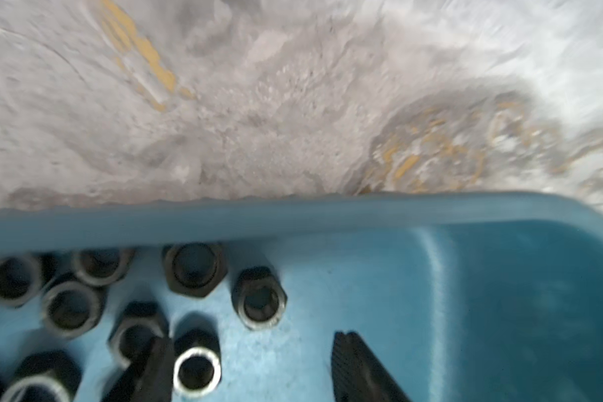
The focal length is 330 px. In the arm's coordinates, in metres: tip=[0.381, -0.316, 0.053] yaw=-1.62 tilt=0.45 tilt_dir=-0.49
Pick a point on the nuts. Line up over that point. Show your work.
Nuts: pixel (194, 369)
Going straight down, the gripper lands at: (241, 307)
Error right in the image ≈ -0.016 m
Error up in the image ≈ -0.022 m
Image right, in the arm's axes = (cos(yaw), sin(yaw)) = (cos(-1.62), sin(-1.62)) = (-0.049, -0.999)
Image up, in the arm's axes = (-sin(yaw), cos(yaw)) = (0.999, -0.049)
Move = error right × image right + error up × image up = -0.016 × (-0.049, -0.999) + (-0.022) × (0.999, -0.049) = (-0.021, 0.017) m
Target = tip + move = (0.381, -0.316) + (-0.021, 0.017) = (0.360, -0.299) m
Distance to move = √((-0.021)² + 0.017²) = 0.027 m
Lined up before moving (within 0.02 m)? 0.027 ≥ 0.02, so no
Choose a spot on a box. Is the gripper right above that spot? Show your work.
Box: pixel (508, 316)
Going straight down, the gripper lands at: (241, 307)
Error right in the image ≈ 0.085 m
Error up in the image ≈ 0.000 m
Image right, in the arm's axes = (cos(yaw), sin(yaw)) = (cos(-1.62), sin(-1.62)) = (-0.049, -0.999)
Image up, in the arm's axes = (-sin(yaw), cos(yaw)) = (0.999, -0.049)
Move = error right × image right + error up × image up = 0.085 × (-0.049, -0.999) + 0.000 × (0.999, -0.049) = (-0.004, -0.085) m
Target = tip + move = (0.381, -0.316) + (-0.004, -0.085) = (0.377, -0.401) m
Distance to move = √((-0.004)² + (-0.085)²) = 0.085 m
Lined up (within 0.02 m)? 0.085 ≥ 0.02, so no
